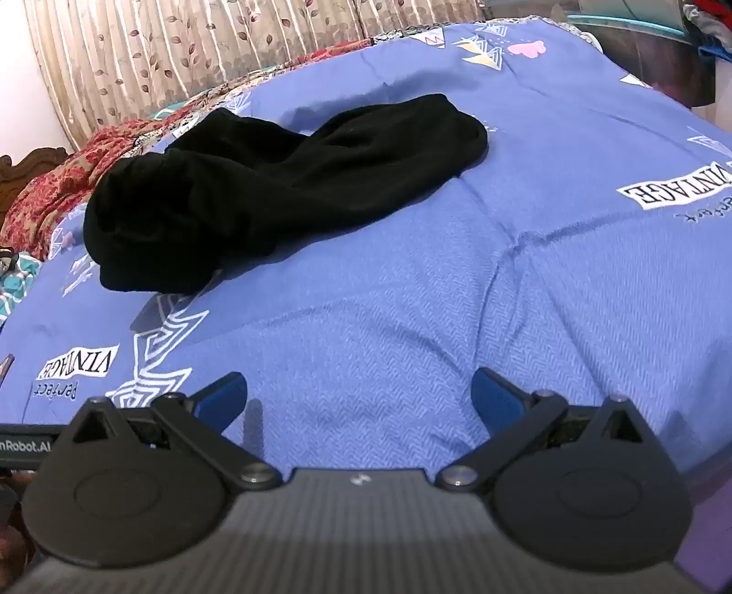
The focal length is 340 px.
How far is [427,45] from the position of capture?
1.918ft

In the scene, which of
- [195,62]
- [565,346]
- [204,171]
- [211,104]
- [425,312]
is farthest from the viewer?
[195,62]

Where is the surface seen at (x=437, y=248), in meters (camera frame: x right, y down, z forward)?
(0.041, -0.028, 0.192)

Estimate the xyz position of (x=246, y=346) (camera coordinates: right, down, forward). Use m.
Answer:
(-0.067, 0.028, 0.183)

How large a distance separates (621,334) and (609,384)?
0.025 m

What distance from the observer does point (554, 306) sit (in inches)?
5.37

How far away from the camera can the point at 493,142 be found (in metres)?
0.289

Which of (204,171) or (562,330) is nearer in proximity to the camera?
(562,330)

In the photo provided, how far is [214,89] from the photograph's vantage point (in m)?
1.043

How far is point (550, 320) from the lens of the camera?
133mm

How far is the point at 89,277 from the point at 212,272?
36.2 cm

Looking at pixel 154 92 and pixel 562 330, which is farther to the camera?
pixel 154 92

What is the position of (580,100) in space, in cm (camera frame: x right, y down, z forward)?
(32.6, -29.5, 37.7)

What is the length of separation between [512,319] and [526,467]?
0.095m

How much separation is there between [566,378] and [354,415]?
85 millimetres

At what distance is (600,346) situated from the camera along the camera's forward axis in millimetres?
111

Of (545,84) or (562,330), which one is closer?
(562,330)

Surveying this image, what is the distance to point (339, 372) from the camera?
151mm

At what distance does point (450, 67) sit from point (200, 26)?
3.801 feet

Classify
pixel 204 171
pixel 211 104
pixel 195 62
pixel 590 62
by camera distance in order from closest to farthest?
pixel 204 171 → pixel 590 62 → pixel 211 104 → pixel 195 62

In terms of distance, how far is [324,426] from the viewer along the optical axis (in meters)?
0.132

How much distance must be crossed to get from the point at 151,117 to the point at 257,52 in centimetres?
53.9

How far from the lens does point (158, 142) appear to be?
70.0 centimetres
